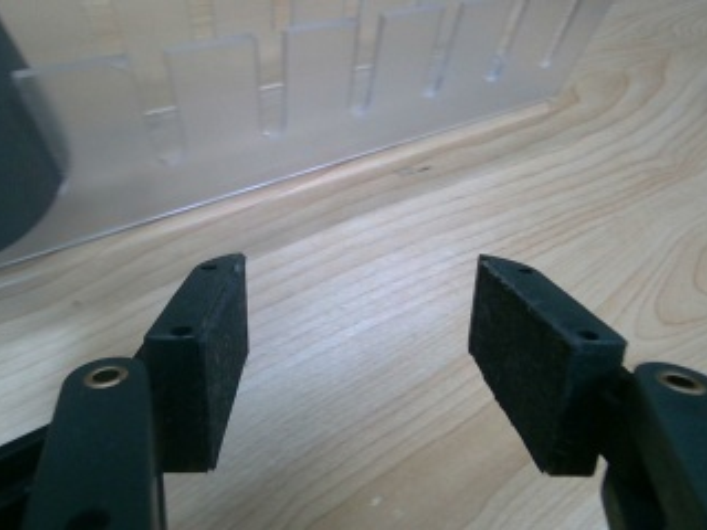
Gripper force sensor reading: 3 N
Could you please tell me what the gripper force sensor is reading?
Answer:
The gripper force sensor is reading 3 N.
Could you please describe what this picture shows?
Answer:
The picture shows the two dark jaws of an open gripper above a light wood-grain surface, with a clear, slotted panel and part of a dark rounded object behind them.
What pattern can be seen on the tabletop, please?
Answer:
Wavy wood grain lines
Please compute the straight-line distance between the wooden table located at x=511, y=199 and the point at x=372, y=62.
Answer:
0.091 m
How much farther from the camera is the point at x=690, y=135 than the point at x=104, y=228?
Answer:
0.122 m
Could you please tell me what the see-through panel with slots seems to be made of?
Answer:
It seems to be made of clear plastic, such as acrylic.
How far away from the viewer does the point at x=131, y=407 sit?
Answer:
0.058 m
